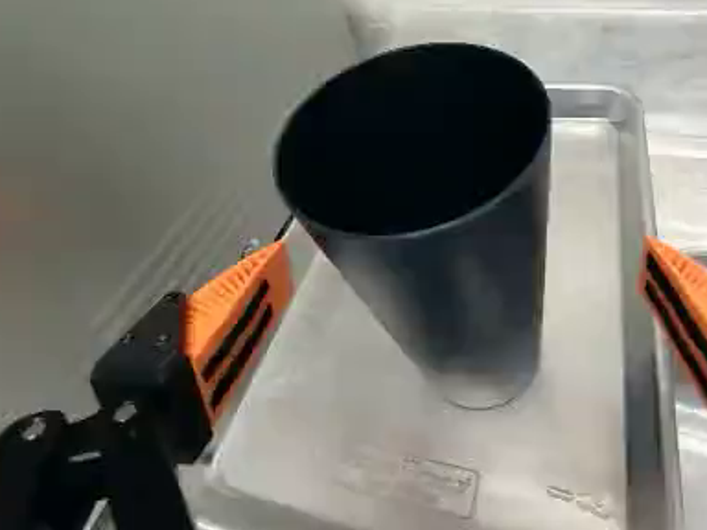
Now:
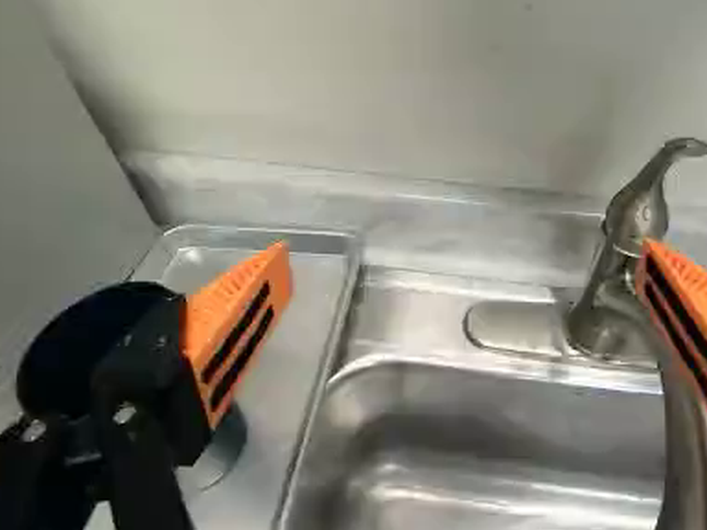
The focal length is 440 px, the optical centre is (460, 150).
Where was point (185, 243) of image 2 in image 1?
hidden
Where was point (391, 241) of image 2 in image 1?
[681, 98]
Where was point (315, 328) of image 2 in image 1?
[601, 204]
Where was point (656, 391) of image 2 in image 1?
out of view
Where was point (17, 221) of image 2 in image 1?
[235, 7]
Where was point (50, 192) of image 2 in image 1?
out of view
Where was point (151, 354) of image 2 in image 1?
on the gripper
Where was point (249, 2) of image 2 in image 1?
out of view
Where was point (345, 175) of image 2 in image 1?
out of view
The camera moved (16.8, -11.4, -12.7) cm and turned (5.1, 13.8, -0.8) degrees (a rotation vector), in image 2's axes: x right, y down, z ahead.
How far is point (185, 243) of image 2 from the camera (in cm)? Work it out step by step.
Match in image 1: hidden, so can't triangulate
Depth ≈ 51.3 cm
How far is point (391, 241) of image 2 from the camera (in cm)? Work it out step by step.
Match in image 1: (681, 98)
Lens distortion: small
Corrected for the turn = (681, 98) rotated by (-5.1, -13.8, 0.8) degrees = (560, 142)
Disparity in x = 560 − 391 = 169 px
Pixels from centre = 560 − 460 = 100 px
Depth = (focal length × move right − pixels from centre × move ahead) ÷ disparity = (440 × 16.8 − 100 × (-12.7)) ÷ 169 = (7392 − (-1270)) ÷ 169 = 8662 ÷ 169 = 51.3 cm
